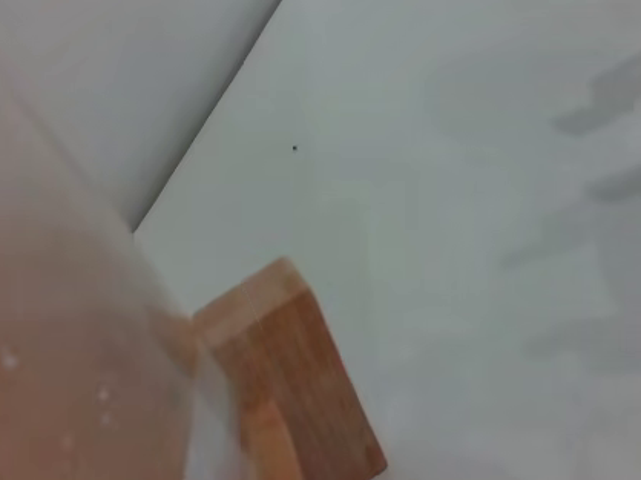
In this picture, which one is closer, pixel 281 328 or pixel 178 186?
pixel 281 328

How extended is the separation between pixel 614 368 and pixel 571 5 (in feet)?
0.651

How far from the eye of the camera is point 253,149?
0.460 m

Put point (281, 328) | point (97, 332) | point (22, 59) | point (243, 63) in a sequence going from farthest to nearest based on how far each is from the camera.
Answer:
point (243, 63) > point (22, 59) > point (281, 328) > point (97, 332)

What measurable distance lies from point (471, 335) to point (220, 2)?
0.220m

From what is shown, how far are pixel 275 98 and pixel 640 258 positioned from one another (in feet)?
0.645

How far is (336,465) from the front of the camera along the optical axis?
12.81 inches

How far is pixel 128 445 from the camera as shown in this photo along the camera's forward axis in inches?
6.95

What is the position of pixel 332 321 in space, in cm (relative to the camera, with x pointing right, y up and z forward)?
(0.5, -3.5, 39.6)

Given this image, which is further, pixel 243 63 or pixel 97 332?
pixel 243 63

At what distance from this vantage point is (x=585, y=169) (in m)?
0.410

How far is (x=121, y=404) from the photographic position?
0.573 feet

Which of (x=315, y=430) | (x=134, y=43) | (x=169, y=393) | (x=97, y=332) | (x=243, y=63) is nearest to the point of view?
(x=97, y=332)

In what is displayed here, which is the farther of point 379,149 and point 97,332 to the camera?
point 379,149

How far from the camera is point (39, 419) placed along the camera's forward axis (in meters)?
0.150

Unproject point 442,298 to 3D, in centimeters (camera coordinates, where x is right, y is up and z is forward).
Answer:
(5.1, -2.4, 39.0)

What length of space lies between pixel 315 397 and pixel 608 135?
208 mm

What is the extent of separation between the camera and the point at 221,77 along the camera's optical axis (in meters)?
0.494

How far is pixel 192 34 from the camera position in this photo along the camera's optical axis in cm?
46.5

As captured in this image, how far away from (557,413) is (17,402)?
0.251 meters

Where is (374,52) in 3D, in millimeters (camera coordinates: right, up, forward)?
(28, 95, 478)

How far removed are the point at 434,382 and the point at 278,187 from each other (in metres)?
0.128

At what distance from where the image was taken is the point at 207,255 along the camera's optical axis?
1.414 ft
